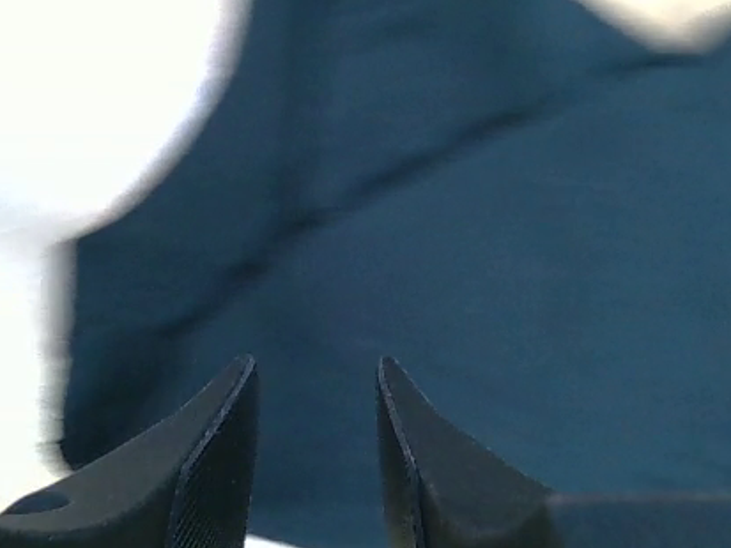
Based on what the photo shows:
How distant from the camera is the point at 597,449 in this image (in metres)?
0.28

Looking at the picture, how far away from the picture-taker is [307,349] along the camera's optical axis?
0.24m

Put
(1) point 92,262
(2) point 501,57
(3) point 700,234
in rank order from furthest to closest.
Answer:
(3) point 700,234, (2) point 501,57, (1) point 92,262

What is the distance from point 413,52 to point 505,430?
5.67 inches

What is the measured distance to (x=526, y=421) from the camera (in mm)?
268

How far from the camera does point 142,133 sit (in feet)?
0.72

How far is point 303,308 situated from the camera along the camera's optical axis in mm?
238

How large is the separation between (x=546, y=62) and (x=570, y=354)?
11.0 cm

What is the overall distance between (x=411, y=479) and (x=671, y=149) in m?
0.23

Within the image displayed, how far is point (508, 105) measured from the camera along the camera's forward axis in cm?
25.1

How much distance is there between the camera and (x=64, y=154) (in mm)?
212

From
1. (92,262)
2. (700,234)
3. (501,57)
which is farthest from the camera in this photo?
(700,234)

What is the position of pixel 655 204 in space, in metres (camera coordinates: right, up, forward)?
(0.113, 0.027, 0.273)

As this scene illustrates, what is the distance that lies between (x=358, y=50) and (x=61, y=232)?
0.373 feet

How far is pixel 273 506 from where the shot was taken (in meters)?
0.24

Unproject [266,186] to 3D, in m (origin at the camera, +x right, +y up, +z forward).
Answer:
(-0.033, 0.029, 0.231)

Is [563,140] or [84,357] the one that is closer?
[84,357]

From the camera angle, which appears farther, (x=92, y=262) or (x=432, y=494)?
(x=92, y=262)

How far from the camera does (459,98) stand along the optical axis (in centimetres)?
24.6

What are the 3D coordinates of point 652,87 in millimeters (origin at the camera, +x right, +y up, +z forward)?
(109, 71, 267)

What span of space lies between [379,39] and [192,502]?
0.620 ft

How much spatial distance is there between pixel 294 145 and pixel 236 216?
31mm

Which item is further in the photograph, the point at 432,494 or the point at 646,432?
the point at 646,432
